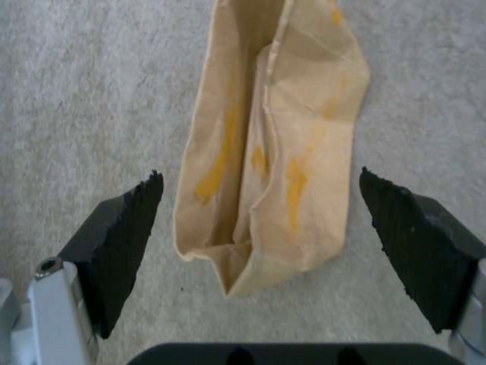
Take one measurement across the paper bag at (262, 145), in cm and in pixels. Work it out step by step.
True size ≈ 12.3 cm
Edges: (189, 134), (351, 159)
Apparent size = √((351 − 189)² + (159 − 134)²) = 164 px
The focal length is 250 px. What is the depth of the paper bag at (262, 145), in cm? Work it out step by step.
Depth = focal length × true size / apparent size = 250 × 12.3 / 164 = 18.8 cm
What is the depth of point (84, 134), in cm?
29.7
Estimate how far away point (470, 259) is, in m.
0.07
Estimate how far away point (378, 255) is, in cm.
19.0
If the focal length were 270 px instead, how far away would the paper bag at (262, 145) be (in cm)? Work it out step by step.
Depth = focal length × true size / apparent size = 270 × 12.3 / 164 = 20.2 cm
